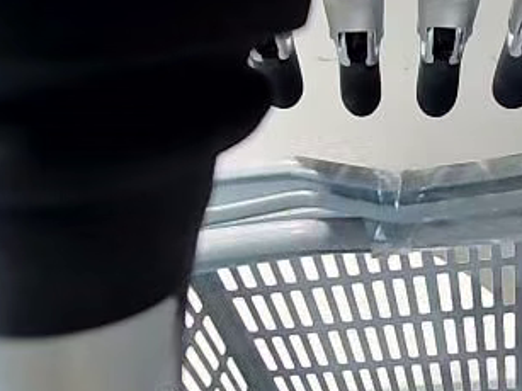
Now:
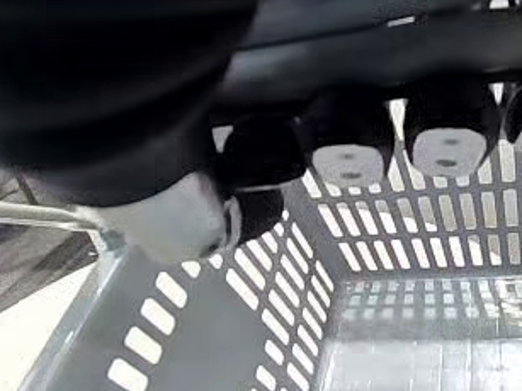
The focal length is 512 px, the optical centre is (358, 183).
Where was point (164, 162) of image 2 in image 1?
on the gripper
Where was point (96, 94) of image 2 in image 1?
on the gripper
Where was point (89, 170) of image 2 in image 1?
on the gripper
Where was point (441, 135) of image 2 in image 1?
moved
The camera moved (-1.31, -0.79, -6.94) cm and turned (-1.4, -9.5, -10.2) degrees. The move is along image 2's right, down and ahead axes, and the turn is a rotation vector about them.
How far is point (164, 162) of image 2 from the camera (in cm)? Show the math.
In image 1: it moves with the camera, so can't triangulate
Estimated depth ≈ 7.0 cm
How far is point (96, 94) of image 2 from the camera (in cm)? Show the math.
In image 1: it moves with the camera, so can't triangulate
Estimated depth ≈ 5.6 cm
